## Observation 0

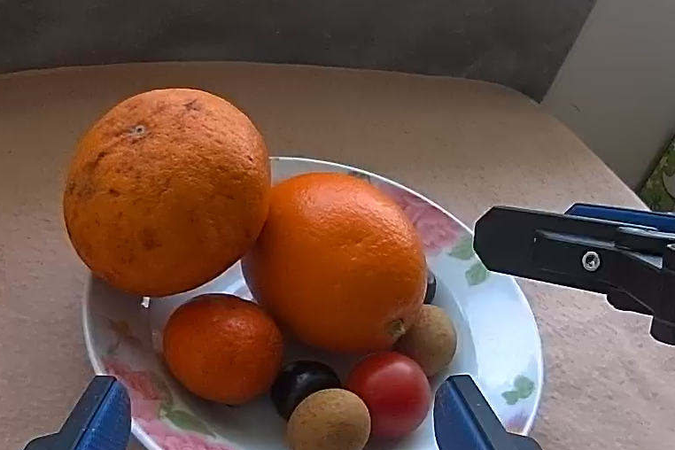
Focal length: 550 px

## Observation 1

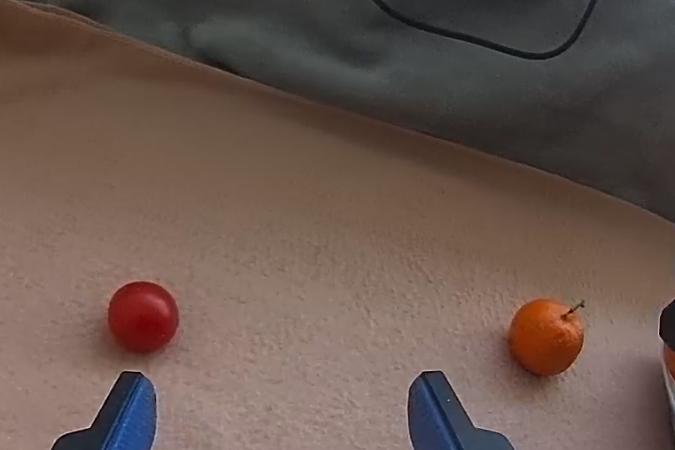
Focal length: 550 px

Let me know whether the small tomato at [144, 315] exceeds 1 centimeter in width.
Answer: yes
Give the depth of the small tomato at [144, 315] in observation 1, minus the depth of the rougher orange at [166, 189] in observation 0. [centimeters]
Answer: 2.5 centimeters
